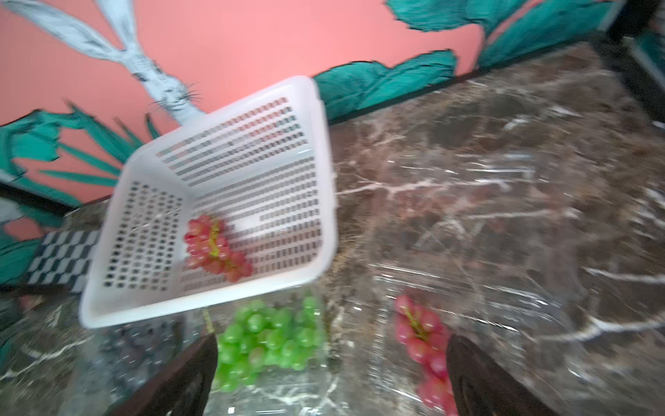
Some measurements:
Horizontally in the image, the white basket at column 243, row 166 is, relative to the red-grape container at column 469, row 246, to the left.
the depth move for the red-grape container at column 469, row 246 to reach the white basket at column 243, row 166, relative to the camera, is farther
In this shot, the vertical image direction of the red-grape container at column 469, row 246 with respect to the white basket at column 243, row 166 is down.
